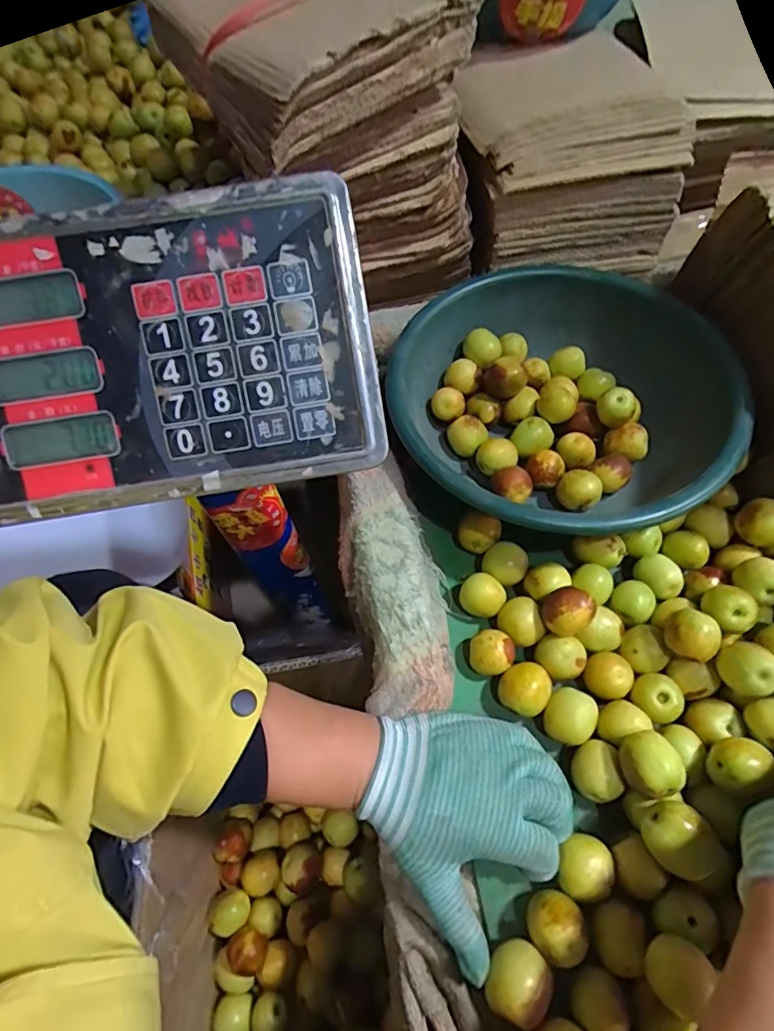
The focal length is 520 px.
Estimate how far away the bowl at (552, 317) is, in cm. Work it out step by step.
Edges: (386, 402), (753, 402)
Physical size ≈ 31.7 cm
Apparent size = 753 − 386 = 367 px
Distance = focal length × physical size / apparent size = 520 × 31.7 / 367 = 44.9 cm
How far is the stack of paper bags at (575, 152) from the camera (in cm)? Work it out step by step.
Edges: (597, 30), (599, 269)
Physical size ≈ 22.9 cm
Apparent size = √((599 − 597)² + (269 − 30)²) = 239 px
Distance = focal length × physical size / apparent size = 520 × 22.9 / 239 = 49.8 cm
